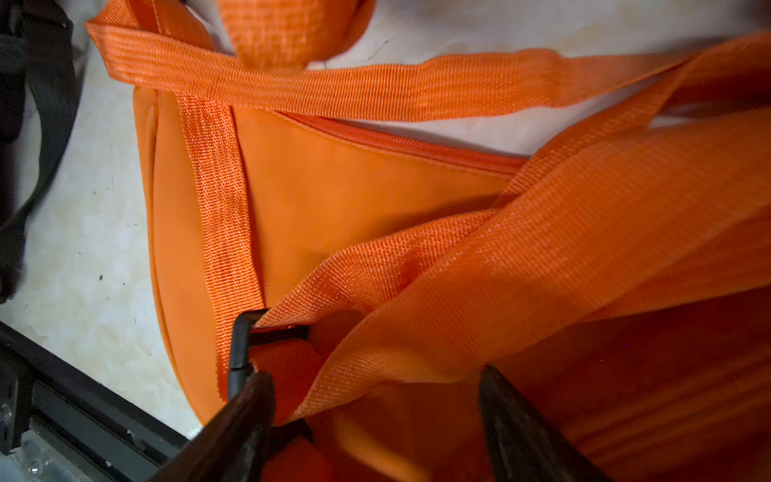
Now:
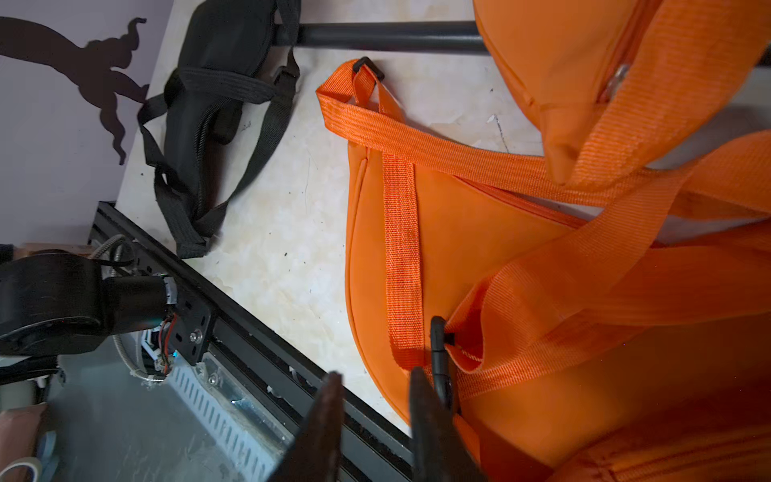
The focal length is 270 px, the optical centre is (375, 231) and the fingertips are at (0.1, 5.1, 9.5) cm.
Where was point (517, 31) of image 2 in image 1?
out of view
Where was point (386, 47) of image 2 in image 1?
out of view
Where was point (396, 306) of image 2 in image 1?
[225, 310]
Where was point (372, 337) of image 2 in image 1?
[194, 363]
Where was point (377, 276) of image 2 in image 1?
[194, 273]
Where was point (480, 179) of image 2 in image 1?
[308, 110]
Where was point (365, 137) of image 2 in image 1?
[144, 74]
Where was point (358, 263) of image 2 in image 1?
[165, 260]
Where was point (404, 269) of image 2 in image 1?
[230, 255]
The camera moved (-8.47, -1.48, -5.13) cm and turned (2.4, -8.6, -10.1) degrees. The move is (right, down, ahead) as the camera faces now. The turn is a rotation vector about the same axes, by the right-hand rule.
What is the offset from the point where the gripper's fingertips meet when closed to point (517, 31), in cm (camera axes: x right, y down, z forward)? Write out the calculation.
Match in image 1: out of view, so can't triangulate
Depth by eye ~ 12.6 cm
Right of the camera ~ 6.7 cm
Down from the camera ~ -8.7 cm
From the fingertips = (right, down, depth) - fingertips = (6.7, -8.7, 12.6) - (0.1, 5.1, 9.5) = (6.6, -13.8, 3.1) cm
Between the fingers? no
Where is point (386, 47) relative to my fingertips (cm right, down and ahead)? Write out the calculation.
Match in image 1: out of view, so can't triangulate
Depth by eye ~ 24.7 cm
Right of the camera ~ 1.0 cm
Down from the camera ~ -15.7 cm
From the fingertips = (right, down, depth) - fingertips = (1.0, -15.7, 24.7) - (0.1, 5.1, 9.5) = (0.9, -20.8, 15.2) cm
Between the fingers? no
